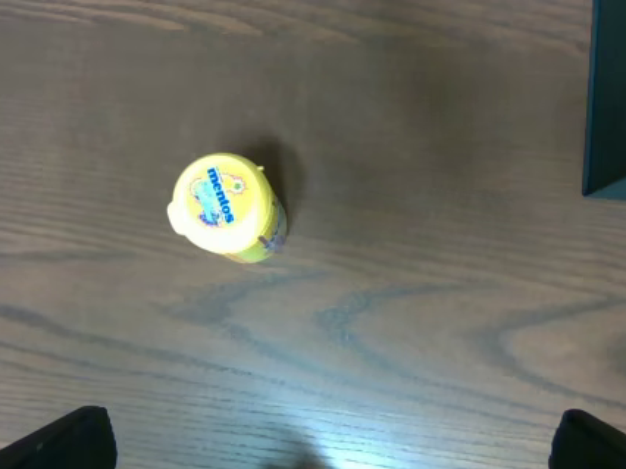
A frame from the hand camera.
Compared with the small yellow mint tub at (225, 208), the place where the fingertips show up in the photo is lower.
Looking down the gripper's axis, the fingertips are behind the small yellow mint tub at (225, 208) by 17.9 centimeters.
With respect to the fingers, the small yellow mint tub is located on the left.
